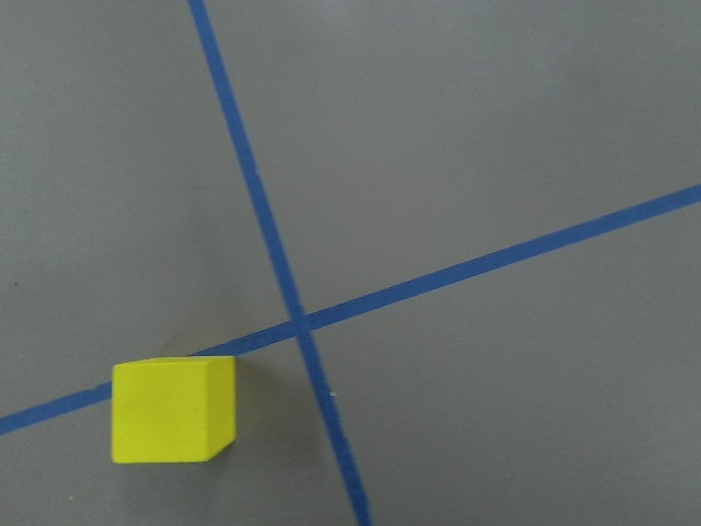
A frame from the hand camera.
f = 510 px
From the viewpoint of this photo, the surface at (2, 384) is 33.1 cm away.
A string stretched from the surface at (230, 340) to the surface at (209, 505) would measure 10.3 cm.
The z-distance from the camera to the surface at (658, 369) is 31.0 cm.
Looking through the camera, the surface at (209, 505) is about 31.6 cm away.
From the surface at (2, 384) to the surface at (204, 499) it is 15.3 cm.
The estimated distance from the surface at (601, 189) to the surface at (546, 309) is 8.5 cm.
